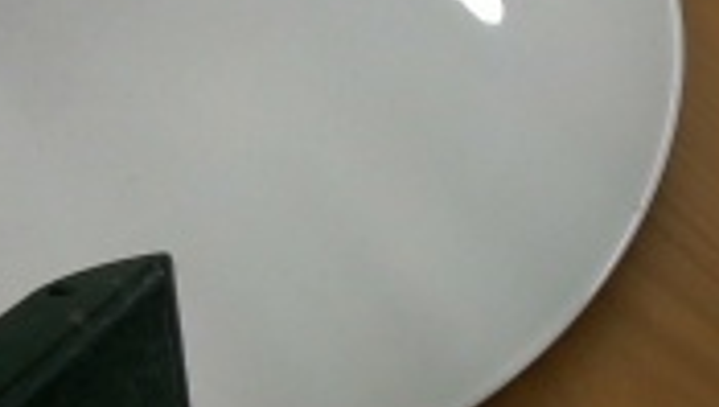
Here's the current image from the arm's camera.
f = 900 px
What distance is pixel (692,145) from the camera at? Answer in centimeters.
approx. 19.6 cm
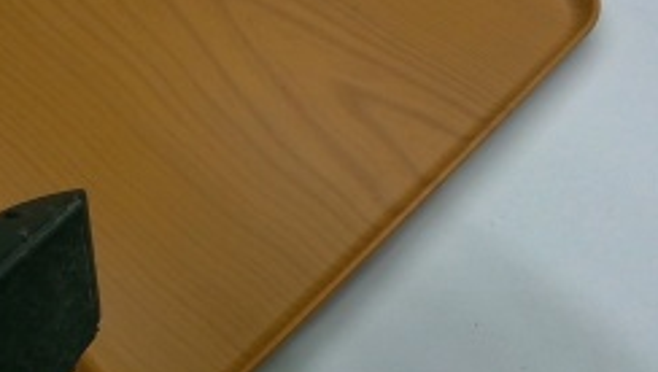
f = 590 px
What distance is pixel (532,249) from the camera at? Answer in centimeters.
approx. 21.0 cm
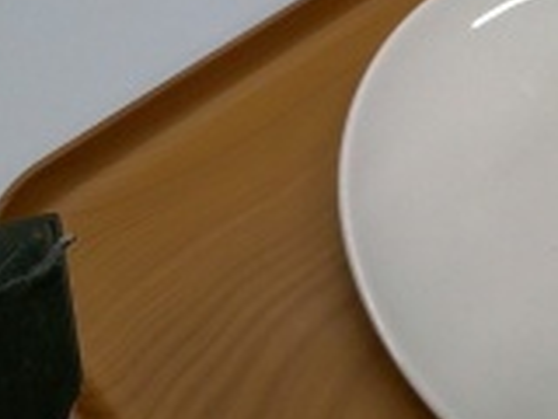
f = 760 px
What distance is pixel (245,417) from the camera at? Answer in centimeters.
approx. 19.6 cm
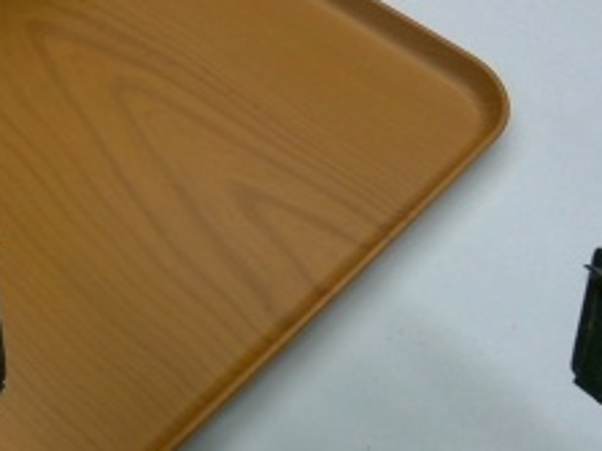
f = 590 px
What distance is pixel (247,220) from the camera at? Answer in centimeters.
approx. 22.6 cm
